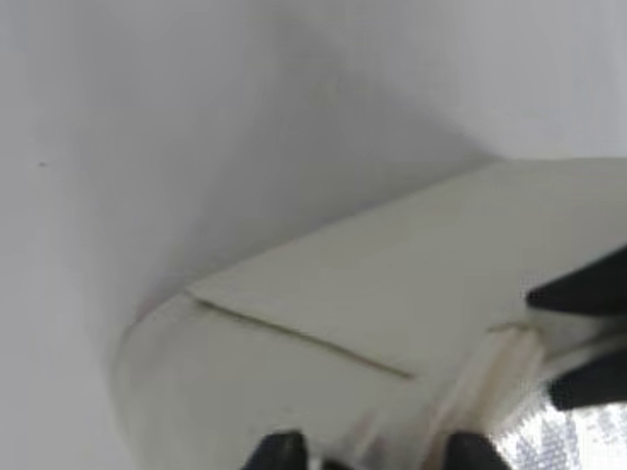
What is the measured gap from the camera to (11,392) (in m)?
0.224

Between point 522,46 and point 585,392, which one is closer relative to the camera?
point 585,392

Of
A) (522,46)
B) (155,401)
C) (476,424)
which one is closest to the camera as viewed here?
(476,424)

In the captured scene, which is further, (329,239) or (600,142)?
(600,142)

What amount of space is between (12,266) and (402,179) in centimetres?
13.0

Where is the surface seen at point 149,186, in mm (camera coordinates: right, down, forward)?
(-46, -14, 241)

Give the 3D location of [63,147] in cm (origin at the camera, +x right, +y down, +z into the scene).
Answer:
(-6.6, -2.3, 22.8)

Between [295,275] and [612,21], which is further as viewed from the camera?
[612,21]

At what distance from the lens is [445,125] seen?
0.297 meters

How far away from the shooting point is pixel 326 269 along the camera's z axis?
21.8 centimetres

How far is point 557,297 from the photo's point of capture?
13.1 cm

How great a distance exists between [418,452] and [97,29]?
0.518 ft

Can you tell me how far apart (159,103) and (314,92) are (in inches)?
2.05

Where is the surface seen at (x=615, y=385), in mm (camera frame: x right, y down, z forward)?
(47, 23, 127)

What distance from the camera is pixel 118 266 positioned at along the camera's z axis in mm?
237

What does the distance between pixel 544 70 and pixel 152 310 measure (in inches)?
7.01

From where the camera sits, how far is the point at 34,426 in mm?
227

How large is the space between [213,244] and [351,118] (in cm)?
6.4

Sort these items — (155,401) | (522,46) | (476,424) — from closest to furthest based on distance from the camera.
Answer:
(476,424) < (155,401) < (522,46)

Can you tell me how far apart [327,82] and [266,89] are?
0.023 meters

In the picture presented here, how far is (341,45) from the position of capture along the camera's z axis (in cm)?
27.3

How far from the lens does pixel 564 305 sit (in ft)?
0.428

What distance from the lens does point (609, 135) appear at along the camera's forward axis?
1.129 ft
